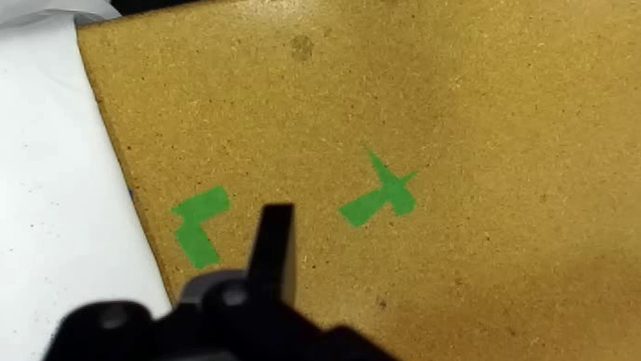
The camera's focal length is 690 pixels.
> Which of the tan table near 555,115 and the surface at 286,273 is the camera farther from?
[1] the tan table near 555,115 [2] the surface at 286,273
[1] the tan table near 555,115
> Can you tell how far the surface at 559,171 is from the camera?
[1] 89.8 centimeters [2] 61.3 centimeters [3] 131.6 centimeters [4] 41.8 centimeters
[2] 61.3 centimeters
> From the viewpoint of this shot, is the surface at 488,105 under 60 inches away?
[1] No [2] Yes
[2] Yes
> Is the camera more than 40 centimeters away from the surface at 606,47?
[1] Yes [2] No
[1] Yes
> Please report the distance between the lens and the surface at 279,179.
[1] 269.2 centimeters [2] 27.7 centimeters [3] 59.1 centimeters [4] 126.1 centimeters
[3] 59.1 centimeters
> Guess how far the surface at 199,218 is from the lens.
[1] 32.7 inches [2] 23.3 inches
[2] 23.3 inches
